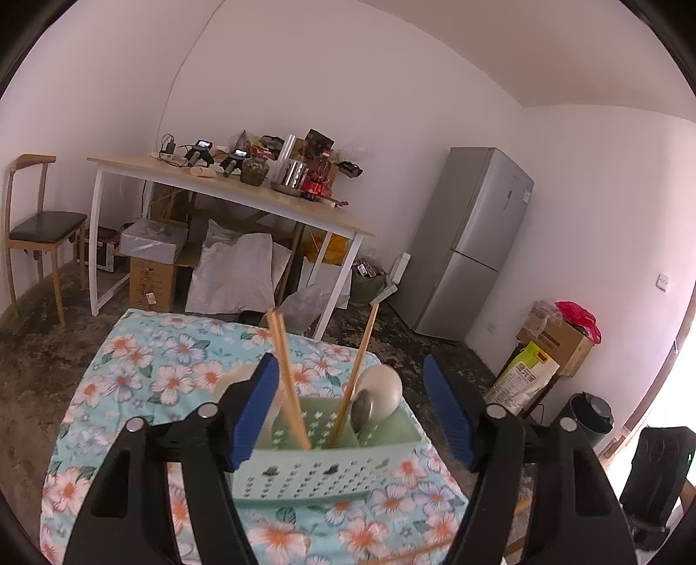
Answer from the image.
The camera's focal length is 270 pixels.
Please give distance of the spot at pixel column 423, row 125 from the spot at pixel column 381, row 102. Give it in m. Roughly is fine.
0.4 m
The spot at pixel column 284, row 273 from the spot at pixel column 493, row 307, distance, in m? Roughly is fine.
1.8 m
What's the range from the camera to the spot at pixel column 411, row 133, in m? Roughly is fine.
2.0 m
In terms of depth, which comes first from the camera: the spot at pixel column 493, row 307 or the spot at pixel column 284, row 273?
the spot at pixel column 284, row 273
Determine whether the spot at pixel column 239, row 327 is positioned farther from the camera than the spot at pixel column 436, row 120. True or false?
false
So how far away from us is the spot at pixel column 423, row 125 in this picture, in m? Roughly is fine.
2.0 m
